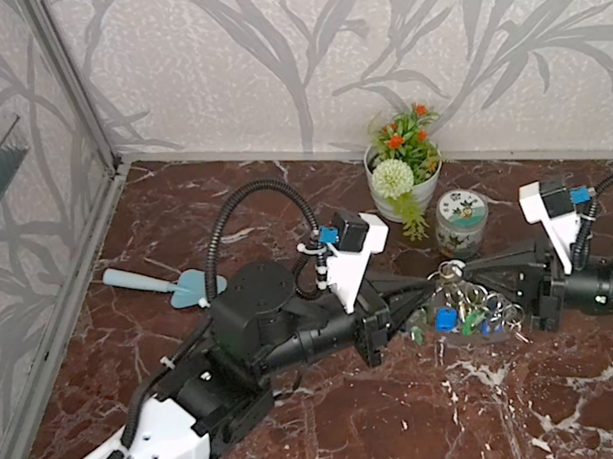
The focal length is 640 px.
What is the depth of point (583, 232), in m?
0.626
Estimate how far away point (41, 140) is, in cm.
106.5
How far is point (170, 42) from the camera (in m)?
1.091
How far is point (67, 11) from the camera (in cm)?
103.7
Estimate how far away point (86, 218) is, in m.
1.210
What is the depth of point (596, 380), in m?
0.948
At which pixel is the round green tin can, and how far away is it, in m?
(461, 213), 1.040 m
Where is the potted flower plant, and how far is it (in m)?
(402, 160), 1.026 m
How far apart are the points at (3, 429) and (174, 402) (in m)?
0.582
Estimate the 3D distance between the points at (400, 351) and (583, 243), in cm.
43.3
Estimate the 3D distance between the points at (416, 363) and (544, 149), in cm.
55.3
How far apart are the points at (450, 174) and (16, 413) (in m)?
0.817
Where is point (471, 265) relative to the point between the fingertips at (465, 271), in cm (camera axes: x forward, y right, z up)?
-0.7, 0.5, 0.6
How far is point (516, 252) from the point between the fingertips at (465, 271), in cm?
5.7
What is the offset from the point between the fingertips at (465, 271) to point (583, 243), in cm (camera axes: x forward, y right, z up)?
-6.0, 10.8, 3.3
